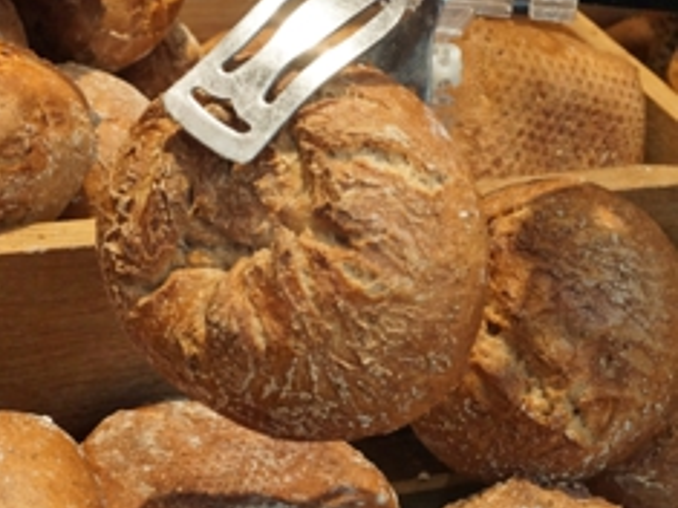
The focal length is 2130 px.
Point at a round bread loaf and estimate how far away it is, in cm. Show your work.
Pixel: (301, 264)
Opposite edges: (99, 252), (483, 269)
Size in pixels = √((483 - 99)² + (269 - 252)²) = 384 px
Actual size ≈ 9.4 cm
Depth = focal length × actual size / size in pixels = 2130 × 9.4 / 384 = 52.1 cm
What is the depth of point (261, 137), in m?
0.52
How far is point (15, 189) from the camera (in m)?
0.63
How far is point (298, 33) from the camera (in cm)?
53.2
